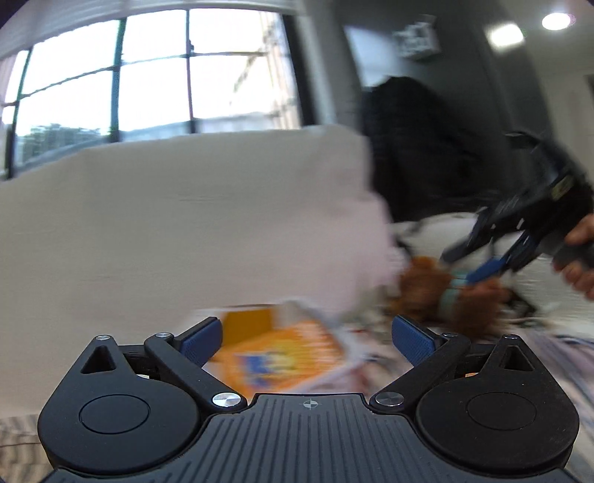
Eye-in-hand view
### Could you tell me how far apart the point at (77,313) and the point at (478,323) really are (centimetres)? Answer in a sentence.
It comes to 69.3 centimetres.

### Compared to the point at (478,323), how much farther from the lens is the point at (399,281) (centimetres)? Answer in a sentence.
I'd say 11.4 centimetres.

### How far apart are the point at (333,230) and the point at (307,23) in real space, point to point (centimetres)? Tell me briefly.
approx 113.3 centimetres

### Does the point at (333,230) lie beyond 80 centimetres of the camera?
No.

